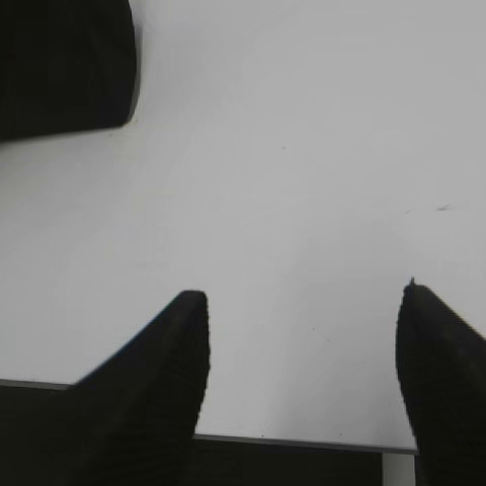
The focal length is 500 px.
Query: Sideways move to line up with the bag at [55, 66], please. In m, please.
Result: left 0.183
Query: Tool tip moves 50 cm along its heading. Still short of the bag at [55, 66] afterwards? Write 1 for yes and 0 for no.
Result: 0
